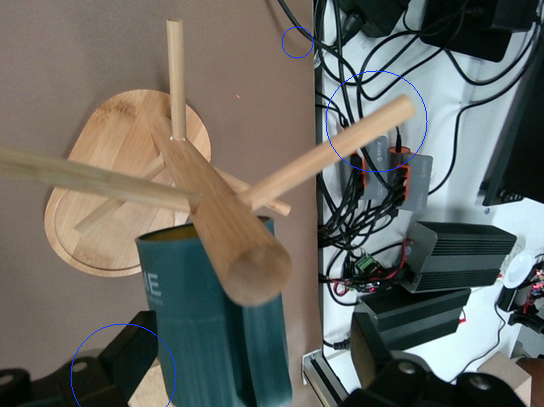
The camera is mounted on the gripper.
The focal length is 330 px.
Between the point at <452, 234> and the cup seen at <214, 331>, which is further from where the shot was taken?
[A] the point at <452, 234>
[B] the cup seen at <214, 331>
A
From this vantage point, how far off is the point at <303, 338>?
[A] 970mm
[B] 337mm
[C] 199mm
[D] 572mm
D
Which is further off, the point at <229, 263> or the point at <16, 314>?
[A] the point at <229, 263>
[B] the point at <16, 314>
B
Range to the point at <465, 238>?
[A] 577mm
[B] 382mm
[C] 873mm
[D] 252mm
A
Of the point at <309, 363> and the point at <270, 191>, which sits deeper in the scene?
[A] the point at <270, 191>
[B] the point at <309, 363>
B
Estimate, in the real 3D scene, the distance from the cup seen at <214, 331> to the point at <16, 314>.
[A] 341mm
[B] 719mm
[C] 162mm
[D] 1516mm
A
